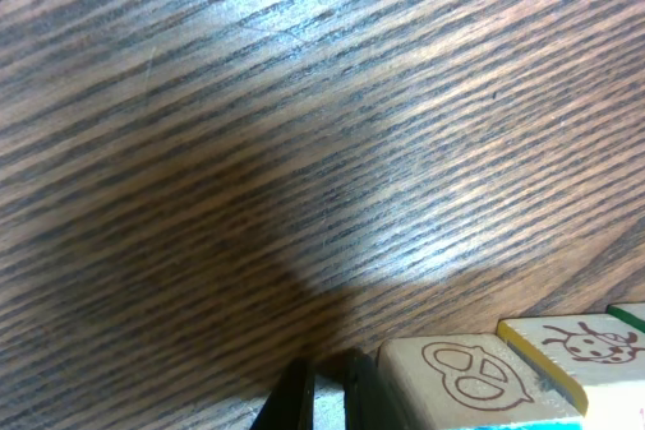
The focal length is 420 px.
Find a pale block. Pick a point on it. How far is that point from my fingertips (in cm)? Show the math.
Where the fingertips would meet: pixel (319, 377), depth ≈ 9.5 cm
Pale block: pixel (488, 412), depth ≈ 7.5 cm
Ahead = object depth - fingertip depth = 7.5 - 9.5 = -2.0 cm
Right of the fingertips ≈ 3.1 cm
Down from the fingertips ≈ 0.0 cm
Straight-line distance = sqrt(ahead^2 + right^2 + down^2) = sqrt((-2.0)^2 + 3.1^2 + 0.0^2) = 3.7 cm
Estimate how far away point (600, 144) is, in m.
0.093
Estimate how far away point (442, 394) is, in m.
0.080
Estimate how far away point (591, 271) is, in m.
0.102
